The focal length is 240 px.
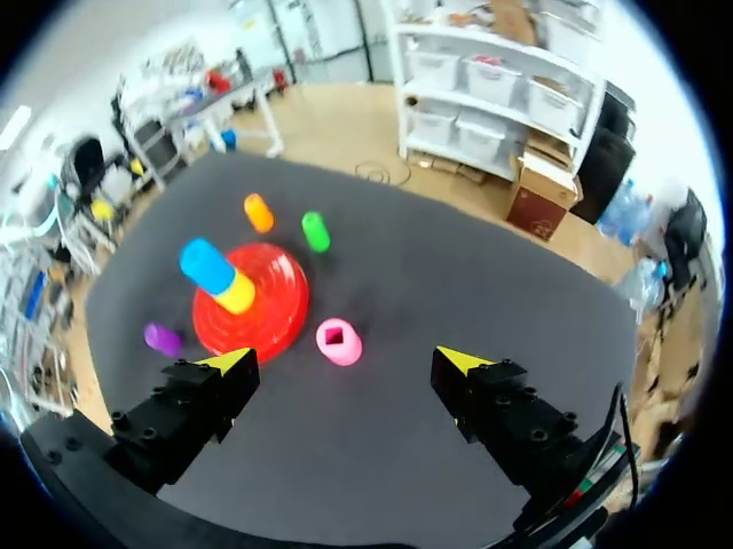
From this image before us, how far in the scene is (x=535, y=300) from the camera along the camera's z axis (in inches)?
9.61

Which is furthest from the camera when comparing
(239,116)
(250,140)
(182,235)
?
(239,116)

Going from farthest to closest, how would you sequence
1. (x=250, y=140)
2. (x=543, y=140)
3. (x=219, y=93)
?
(x=250, y=140)
(x=219, y=93)
(x=543, y=140)

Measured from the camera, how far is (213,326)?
26.7cm

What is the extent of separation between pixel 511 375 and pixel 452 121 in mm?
1606

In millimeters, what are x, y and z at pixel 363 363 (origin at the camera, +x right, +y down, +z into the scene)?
(11, 103, 247)

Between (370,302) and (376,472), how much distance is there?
7.81 inches

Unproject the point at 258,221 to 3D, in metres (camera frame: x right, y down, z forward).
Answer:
(-0.148, -0.072, 0.354)

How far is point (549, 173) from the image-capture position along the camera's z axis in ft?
2.803

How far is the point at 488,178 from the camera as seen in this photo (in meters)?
1.403

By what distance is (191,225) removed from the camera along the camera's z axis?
1.349ft

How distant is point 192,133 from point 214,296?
11.627 feet

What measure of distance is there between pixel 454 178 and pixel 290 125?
1770 millimetres

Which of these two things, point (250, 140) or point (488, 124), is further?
point (250, 140)

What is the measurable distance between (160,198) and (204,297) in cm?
47.0

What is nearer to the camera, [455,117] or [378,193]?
[378,193]

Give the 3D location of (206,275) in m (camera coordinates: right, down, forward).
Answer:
(-0.145, 0.008, 0.210)

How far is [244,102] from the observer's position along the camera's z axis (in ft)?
9.173

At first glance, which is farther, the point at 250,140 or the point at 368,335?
the point at 250,140

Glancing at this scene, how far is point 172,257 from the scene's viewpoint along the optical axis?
37.6cm

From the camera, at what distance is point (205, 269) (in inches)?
8.17

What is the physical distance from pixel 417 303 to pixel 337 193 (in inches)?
8.66

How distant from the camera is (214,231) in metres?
0.388
